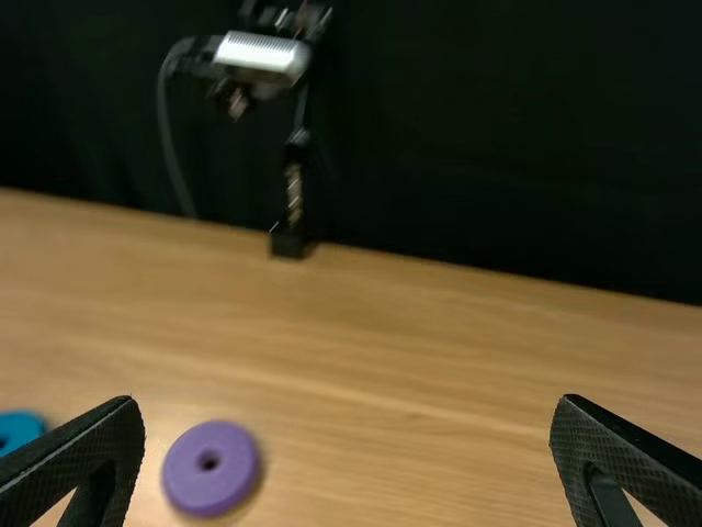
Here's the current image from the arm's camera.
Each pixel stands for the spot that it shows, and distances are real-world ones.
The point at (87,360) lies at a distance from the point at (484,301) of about 457 mm.
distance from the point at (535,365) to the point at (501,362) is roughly 37 mm
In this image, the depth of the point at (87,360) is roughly 442 mm.
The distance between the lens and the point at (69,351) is 450 mm.
